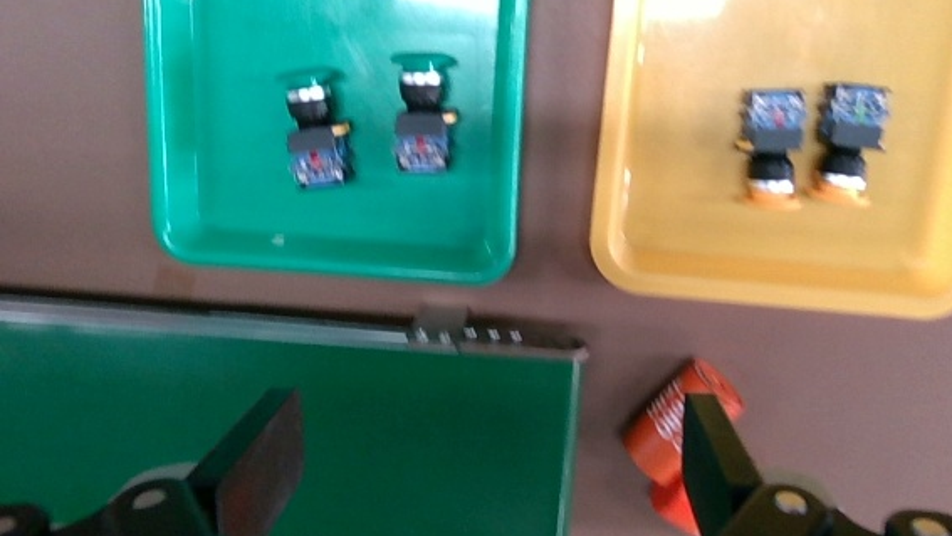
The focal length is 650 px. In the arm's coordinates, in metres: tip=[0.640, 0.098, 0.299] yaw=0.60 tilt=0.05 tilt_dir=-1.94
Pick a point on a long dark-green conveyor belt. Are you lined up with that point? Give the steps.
Long dark-green conveyor belt: at (420, 447)
Spot straight below the gripper: (539, 196)
Error right in the image ≈ -0.078 m
Error up in the image ≈ -0.156 m
Image right, in the arm's axes = (cos(yaw), sin(yaw)) = (cos(0.60), sin(0.60)) = (0.825, 0.565)
Image up, in the arm's axes = (-sin(yaw), cos(yaw)) = (-0.565, 0.825)
Move = error right * image right + error up * image up = -0.078 * (0.825, 0.565) + (-0.156) * (-0.565, 0.825) = (0.024, -0.173) m
Goal = tip + move = (0.640, 0.098) + (0.024, -0.173) = (0.664, -0.075) m
Length of the move = sqrt(0.024^2 + (-0.173)^2) = 0.175 m
Lined up (within 0.02 m)? 0.175 >= 0.02, so no
